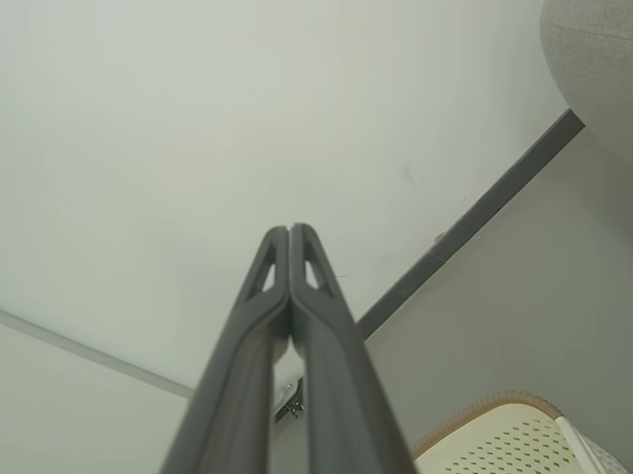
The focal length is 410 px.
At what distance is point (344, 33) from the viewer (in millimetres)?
662

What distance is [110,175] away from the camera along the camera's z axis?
74.9 centimetres

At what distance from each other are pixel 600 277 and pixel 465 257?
0.260m

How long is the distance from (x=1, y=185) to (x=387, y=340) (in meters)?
0.852

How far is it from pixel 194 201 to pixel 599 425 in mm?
710

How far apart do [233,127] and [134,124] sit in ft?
0.566

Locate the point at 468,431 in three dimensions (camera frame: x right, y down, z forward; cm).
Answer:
(18.2, 23.5, 50.6)

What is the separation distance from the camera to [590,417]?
54.3 centimetres

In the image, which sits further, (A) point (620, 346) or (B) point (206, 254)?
(B) point (206, 254)

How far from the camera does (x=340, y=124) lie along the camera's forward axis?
2.419 ft

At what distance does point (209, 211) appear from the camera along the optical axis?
0.806 meters

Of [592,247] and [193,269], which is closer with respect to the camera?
[592,247]

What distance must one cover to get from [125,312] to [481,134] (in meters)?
0.836

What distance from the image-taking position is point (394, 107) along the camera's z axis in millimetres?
731

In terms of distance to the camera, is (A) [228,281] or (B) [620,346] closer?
(B) [620,346]

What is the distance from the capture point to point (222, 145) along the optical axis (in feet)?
2.418

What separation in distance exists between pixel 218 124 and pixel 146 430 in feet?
2.412

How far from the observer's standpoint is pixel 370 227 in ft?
2.810

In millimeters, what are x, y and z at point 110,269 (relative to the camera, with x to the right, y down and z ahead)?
(-450, 71, 862)

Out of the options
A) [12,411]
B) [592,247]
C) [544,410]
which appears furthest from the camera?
[12,411]

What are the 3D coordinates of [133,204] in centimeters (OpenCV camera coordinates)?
(-35.7, -6.5, 78.4)

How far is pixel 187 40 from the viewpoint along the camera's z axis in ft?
2.109

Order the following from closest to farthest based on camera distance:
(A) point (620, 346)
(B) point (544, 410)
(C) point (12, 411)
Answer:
(B) point (544, 410) → (A) point (620, 346) → (C) point (12, 411)
